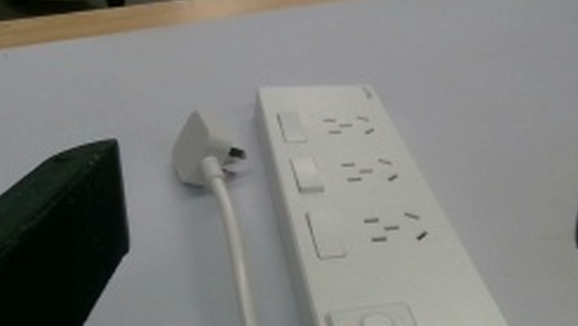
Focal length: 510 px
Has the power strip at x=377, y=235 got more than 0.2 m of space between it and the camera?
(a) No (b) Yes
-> (b)
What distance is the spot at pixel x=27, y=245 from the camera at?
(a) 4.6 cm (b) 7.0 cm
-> (b)
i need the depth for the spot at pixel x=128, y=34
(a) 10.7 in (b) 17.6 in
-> (b)
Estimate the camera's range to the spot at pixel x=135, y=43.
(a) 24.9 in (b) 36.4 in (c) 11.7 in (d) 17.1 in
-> (d)
